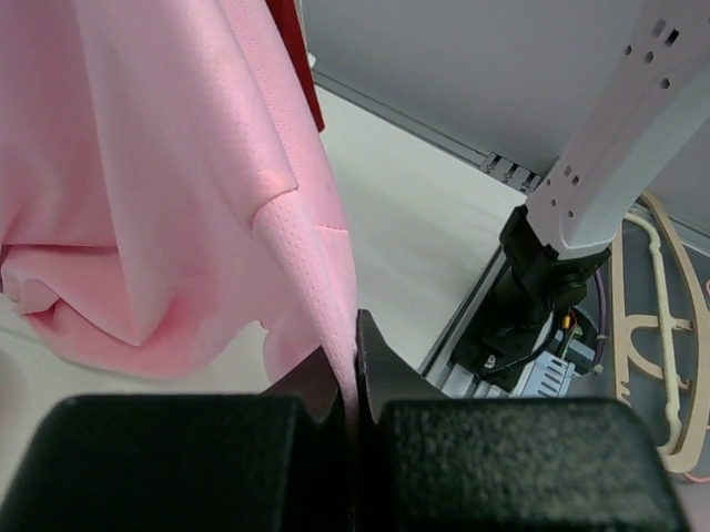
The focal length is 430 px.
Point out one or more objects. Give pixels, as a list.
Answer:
- pink t-shirt [166,166]

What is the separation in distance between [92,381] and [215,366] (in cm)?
10.8

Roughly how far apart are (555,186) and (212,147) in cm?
31.0

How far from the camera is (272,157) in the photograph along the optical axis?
3.68 inches

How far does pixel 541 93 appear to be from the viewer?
2.004 feet

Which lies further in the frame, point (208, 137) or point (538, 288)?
point (538, 288)

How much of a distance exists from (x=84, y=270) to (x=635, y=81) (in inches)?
17.37

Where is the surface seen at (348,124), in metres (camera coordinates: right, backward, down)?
(-0.015, -0.654, -0.219)

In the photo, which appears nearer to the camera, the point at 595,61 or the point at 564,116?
the point at 595,61

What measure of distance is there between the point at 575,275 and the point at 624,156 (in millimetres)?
124

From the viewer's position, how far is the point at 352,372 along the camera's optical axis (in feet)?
0.30

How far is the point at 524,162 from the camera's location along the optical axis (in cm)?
68.3

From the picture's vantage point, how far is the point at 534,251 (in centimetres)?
37.3

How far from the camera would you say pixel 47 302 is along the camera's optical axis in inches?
15.24

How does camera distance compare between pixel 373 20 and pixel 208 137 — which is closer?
pixel 208 137

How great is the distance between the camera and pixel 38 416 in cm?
36.6

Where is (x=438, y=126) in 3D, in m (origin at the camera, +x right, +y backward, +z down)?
(0.134, -0.722, -0.238)

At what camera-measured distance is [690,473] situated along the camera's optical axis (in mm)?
388
